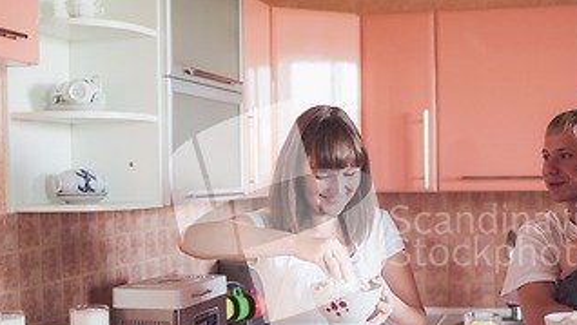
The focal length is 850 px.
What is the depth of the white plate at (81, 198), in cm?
234.5
